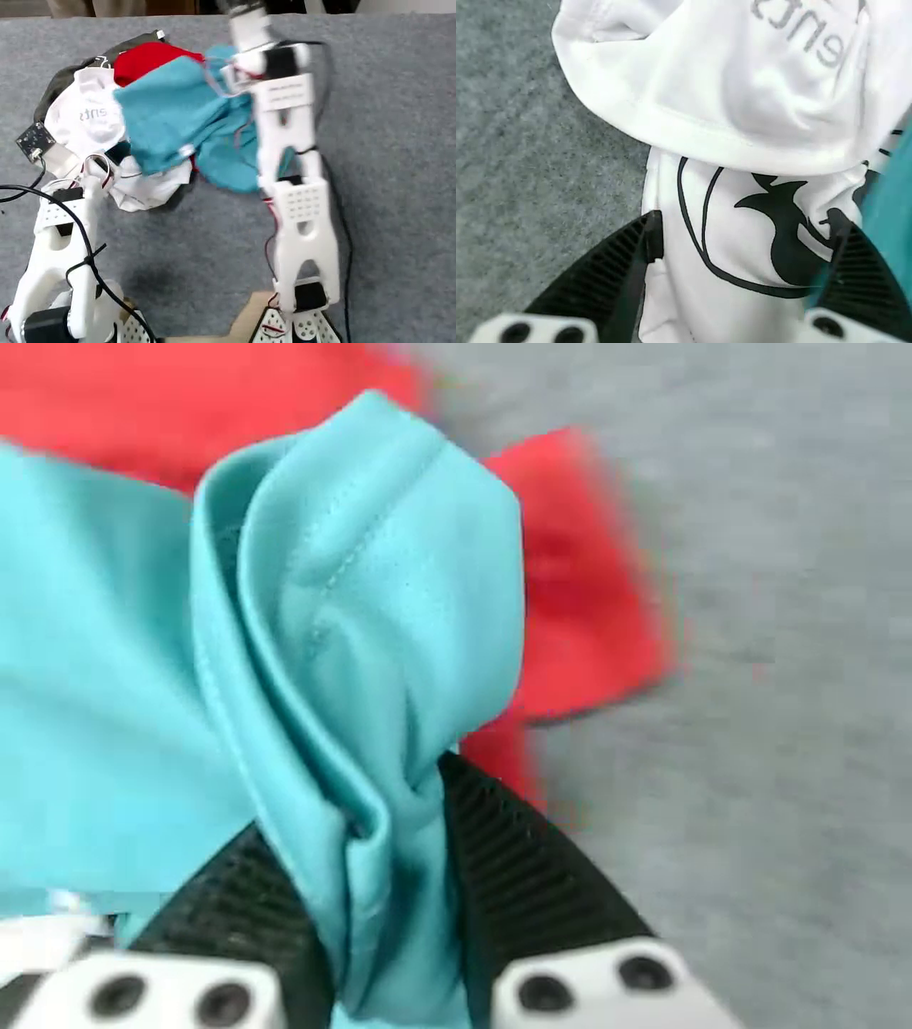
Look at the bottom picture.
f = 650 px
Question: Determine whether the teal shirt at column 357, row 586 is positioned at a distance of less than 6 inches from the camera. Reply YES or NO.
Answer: YES

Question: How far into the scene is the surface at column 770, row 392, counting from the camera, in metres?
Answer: Its depth is about 0.264 metres.

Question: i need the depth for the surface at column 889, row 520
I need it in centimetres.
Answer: Maybe 26.4 centimetres.

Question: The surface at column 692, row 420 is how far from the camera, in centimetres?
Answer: The camera is 26.2 centimetres from the surface at column 692, row 420.

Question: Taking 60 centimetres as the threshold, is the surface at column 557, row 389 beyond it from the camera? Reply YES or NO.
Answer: NO

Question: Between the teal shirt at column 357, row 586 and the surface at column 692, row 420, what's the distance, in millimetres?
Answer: Looks like 206 millimetres.

